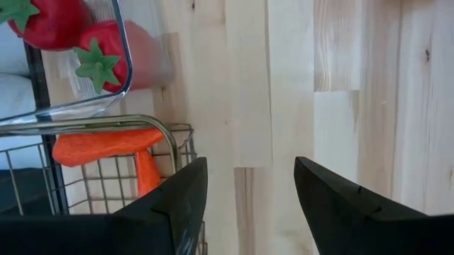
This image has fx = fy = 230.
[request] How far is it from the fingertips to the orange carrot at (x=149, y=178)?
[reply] 18.2 centimeters
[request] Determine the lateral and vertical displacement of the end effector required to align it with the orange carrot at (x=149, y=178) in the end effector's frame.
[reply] left by 10.2 centimeters, down by 8.4 centimeters
